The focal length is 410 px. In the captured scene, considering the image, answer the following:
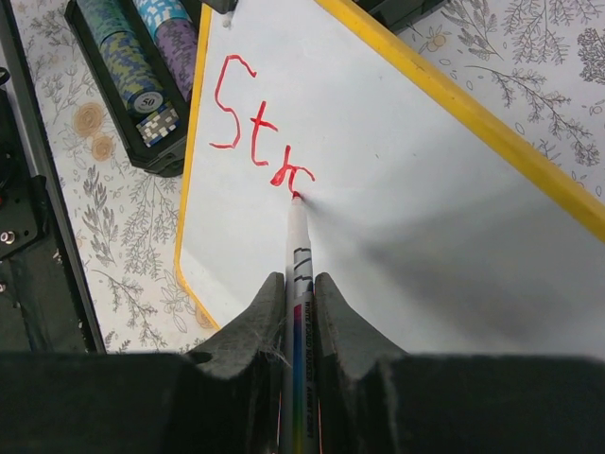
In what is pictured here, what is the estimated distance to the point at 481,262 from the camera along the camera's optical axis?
0.445 ft

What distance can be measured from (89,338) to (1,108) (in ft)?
0.94

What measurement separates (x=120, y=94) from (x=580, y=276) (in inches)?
14.61

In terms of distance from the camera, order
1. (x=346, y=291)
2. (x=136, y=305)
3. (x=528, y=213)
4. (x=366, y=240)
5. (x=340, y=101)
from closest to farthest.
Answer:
(x=528, y=213) < (x=340, y=101) < (x=366, y=240) < (x=346, y=291) < (x=136, y=305)

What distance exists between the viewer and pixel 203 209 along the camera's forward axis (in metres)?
0.27

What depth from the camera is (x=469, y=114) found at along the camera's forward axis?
0.387ft

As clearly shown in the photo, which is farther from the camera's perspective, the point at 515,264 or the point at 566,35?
the point at 566,35

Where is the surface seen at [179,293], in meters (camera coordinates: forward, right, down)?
(0.386, -0.117, 0.063)

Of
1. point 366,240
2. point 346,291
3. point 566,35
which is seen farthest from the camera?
point 566,35

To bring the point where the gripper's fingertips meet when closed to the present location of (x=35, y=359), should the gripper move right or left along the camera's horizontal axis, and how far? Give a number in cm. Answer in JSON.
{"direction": "left", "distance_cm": 2.1}

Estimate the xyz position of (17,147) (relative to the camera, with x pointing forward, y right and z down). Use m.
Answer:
(0.455, -0.320, -0.089)

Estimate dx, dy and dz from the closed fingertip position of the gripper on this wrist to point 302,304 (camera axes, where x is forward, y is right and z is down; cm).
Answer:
(-1.7, 0.1, 0.5)

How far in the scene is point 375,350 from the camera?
0.259ft

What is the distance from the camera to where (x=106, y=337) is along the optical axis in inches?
15.66

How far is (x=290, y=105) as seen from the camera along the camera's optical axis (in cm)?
16.9

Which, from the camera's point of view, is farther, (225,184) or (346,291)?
(225,184)

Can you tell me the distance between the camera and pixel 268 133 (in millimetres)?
187

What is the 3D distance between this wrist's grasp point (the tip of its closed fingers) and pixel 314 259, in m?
0.05

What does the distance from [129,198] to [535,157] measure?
0.39 m

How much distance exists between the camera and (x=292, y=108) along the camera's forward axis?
0.553 ft

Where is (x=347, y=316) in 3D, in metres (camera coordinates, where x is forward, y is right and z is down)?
(0.100, 0.011, 0.022)

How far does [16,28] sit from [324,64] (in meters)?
0.54

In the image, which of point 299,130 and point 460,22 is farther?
point 460,22

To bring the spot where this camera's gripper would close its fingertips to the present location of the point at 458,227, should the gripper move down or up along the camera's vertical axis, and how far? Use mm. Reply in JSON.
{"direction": "up", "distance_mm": 20}

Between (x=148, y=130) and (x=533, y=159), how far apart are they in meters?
0.32

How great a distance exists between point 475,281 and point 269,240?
0.12 m

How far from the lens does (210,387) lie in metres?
0.04
